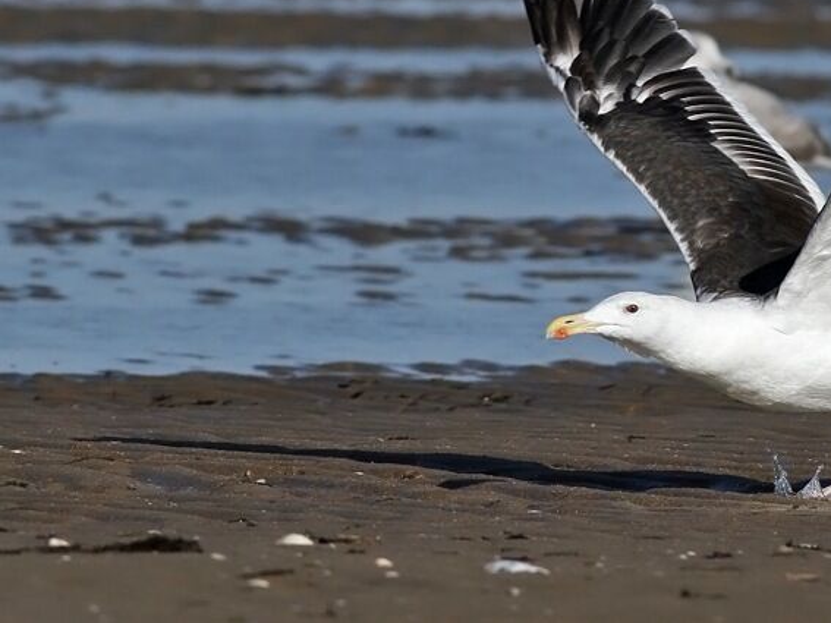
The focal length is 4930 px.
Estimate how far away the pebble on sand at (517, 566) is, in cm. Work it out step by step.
Edges: (484, 566), (547, 569)
Actual size ≈ 17.8 cm
Apparent size = √((547 - 484)² + (569 - 566)²) = 63 px
Distance = focal length × actual size / apparent size = 4930 × 17.8 / 63 = 1392.9 cm
